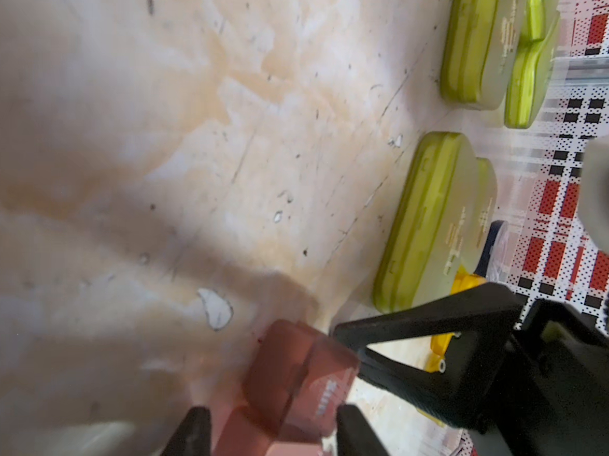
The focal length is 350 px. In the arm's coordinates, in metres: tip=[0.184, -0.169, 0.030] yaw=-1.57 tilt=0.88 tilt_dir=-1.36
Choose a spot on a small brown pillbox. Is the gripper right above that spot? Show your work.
Small brown pillbox: at (289, 387)
Spot straight below the gripper: (221, 387)
Gap right in the image ≈ 0.012 m
Gap up in the image ≈ 0.002 m
Image right, in the arm's axes = (cos(yaw), sin(yaw)) = (cos(-1.57), sin(-1.57)) = (0.001, -1.000)
Image up, in the arm's axes = (-sin(yaw), cos(yaw)) = (1.000, 0.001)
Move = gap right × image right + gap up × image up = 0.012 × (0.001, -1.000) + 0.002 × (1.000, 0.001) = (0.002, -0.012) m
New position = tip + move = (0.184, -0.169) + (0.002, -0.012) = (0.186, -0.181) m
Length of the move = √(0.002² + (-0.012)²) = 0.012 m
Lined up (within 0.02 m)? 0.012 < 0.02, so yes
